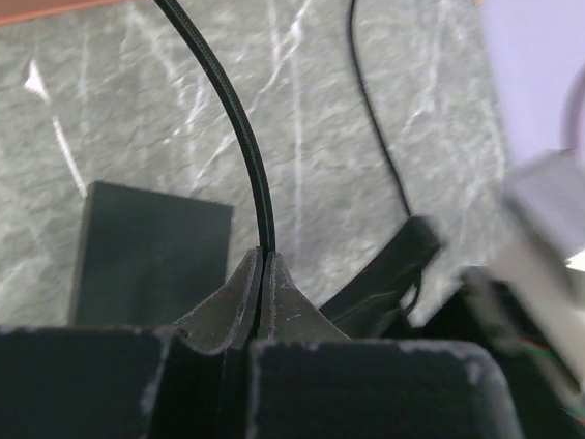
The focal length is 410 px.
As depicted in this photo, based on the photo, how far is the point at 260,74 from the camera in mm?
356

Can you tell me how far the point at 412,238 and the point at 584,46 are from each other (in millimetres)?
563

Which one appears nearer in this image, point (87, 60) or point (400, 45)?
point (87, 60)

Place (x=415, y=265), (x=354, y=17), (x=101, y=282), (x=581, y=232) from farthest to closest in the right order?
(x=354, y=17), (x=101, y=282), (x=415, y=265), (x=581, y=232)

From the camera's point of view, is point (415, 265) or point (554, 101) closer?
point (415, 265)

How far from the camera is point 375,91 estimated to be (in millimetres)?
448

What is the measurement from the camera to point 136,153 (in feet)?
0.945

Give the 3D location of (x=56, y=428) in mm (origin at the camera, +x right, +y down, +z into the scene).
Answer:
(-17, 15, 29)

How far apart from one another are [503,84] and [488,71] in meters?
0.060

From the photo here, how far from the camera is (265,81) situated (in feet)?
1.179

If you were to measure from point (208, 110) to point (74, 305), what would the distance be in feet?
0.576

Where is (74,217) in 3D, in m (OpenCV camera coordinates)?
(-0.144, -0.001, 0.261)

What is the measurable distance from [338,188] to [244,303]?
322 mm

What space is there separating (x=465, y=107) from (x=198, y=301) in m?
0.465

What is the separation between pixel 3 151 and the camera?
0.239 metres

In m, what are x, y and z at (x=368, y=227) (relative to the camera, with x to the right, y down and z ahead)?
(0.079, 0.008, 0.430)

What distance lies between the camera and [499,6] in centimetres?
61.2

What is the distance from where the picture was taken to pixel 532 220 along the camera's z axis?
0.135 m

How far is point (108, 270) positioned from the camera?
25.0cm

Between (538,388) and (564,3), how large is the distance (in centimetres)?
61.9

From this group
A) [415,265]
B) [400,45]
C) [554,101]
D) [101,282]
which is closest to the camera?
[415,265]

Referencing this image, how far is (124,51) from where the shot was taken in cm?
28.6

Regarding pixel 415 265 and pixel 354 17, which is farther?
pixel 354 17
